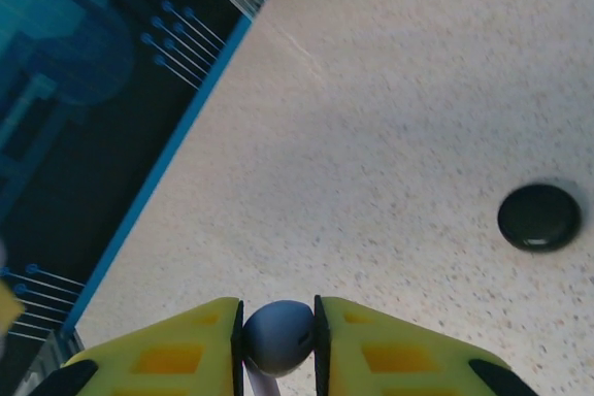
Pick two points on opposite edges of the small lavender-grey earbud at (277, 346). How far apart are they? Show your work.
Real span ~ 1.5 cm
Endpoints: (277, 301), (277, 376)
Apparent span = 376 - 301 = 75 px
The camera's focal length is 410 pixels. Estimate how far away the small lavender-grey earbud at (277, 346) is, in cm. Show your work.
Distance = focal length * real span / apparent span = 410 * 1.5 / 75 = 8.2 cm
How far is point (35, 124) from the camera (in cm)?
65.5
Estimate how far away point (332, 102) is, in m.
0.496
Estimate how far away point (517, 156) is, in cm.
31.4
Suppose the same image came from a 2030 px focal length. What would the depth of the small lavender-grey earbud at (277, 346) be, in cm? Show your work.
Distance = focal length * real span / apparent span = 2030 * 1.5 / 75 = 40.6 cm
